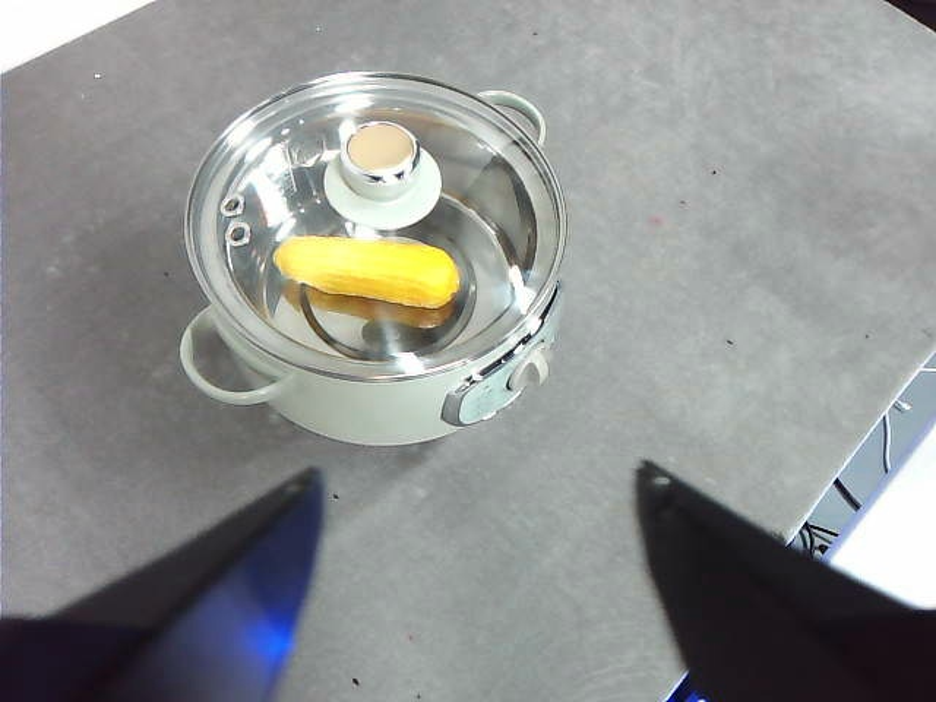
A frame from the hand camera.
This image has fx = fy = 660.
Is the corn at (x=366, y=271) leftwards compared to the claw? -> Yep.
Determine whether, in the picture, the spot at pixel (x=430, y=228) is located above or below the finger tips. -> In the picture, the spot at pixel (x=430, y=228) is above the finger tips.
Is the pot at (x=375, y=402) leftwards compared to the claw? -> Yep.
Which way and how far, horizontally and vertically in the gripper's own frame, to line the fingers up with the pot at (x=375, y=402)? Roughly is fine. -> It's 6 centimetres left and 10 centimetres down in the gripper's frame.
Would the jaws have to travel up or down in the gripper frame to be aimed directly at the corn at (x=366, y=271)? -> It's down.
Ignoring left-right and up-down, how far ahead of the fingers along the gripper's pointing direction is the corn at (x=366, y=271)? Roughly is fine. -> Close to 33 centimetres.
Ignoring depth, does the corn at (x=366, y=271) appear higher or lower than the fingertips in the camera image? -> The corn at (x=366, y=271) is higher in the camera image.
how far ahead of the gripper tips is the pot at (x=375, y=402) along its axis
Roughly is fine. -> Looks like 25 centimetres.
